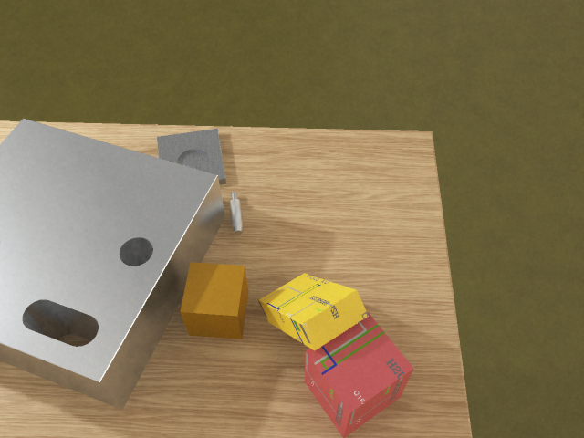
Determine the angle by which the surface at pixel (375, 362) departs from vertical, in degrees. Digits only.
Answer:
90
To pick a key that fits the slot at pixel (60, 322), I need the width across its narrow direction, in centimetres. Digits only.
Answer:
2.5
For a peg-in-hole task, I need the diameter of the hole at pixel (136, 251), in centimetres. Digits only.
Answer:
2.6
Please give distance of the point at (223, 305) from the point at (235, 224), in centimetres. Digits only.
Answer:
10.4
